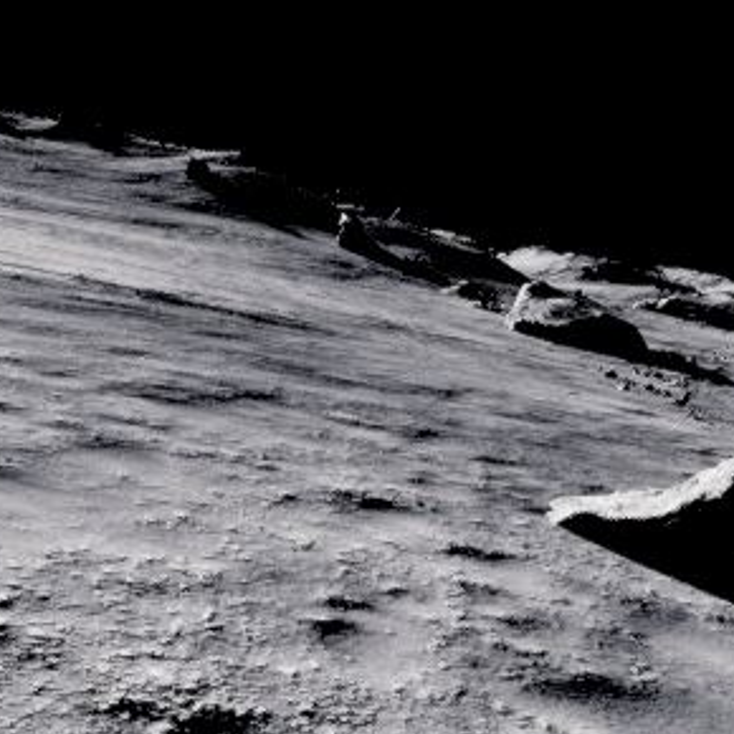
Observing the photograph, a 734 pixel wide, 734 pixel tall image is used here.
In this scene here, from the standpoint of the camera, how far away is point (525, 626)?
480cm

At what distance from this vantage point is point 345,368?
590 inches

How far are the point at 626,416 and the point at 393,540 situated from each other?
13.0 m

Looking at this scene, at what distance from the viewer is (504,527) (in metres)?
7.09

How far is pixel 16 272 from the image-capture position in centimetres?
1710

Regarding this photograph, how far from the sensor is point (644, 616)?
18.6 feet

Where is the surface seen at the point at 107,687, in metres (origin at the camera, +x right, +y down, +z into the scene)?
(-0.97, 1.20, 2.80)

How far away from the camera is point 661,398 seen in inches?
923

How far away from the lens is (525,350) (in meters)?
29.7

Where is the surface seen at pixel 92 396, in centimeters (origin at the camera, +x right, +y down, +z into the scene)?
(-279, 28, 799)

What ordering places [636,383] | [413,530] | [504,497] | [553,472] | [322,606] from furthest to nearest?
1. [636,383]
2. [553,472]
3. [504,497]
4. [413,530]
5. [322,606]

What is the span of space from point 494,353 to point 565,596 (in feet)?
65.4

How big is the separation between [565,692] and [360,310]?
26.0 meters

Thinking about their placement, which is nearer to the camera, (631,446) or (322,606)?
(322,606)

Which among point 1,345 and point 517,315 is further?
point 517,315

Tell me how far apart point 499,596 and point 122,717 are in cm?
311

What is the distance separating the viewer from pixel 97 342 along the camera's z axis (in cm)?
1133

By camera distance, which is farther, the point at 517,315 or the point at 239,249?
the point at 239,249

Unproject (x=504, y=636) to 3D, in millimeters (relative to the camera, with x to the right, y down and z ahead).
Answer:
(760, 1509, 4543)

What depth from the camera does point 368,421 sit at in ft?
34.8

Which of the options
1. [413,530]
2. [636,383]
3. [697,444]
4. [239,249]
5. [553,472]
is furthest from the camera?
[239,249]

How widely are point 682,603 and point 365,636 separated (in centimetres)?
321

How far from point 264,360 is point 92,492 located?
859 cm
